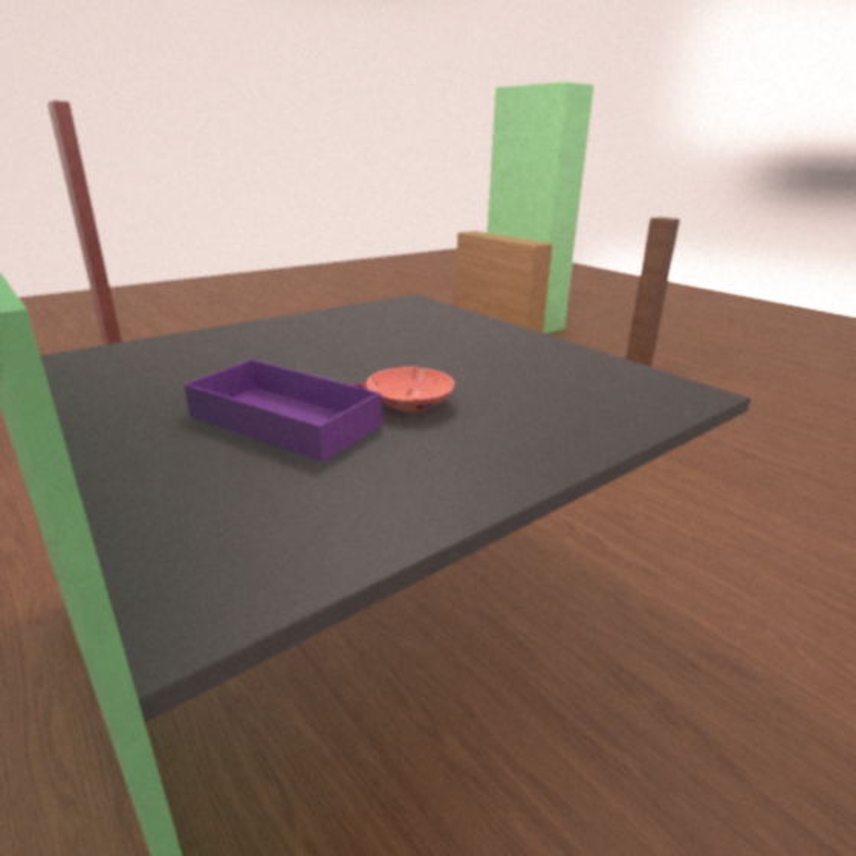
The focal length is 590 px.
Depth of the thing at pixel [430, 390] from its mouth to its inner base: 1.3 in
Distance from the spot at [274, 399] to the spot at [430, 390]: 11.1 in
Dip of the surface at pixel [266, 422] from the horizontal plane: 90°
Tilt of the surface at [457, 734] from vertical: 90°
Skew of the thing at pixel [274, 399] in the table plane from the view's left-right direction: 31°
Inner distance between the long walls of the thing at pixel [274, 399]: 5.7 in
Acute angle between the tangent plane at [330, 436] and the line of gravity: 0°
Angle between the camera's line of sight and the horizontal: 26°
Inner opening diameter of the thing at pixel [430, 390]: 5.8 in
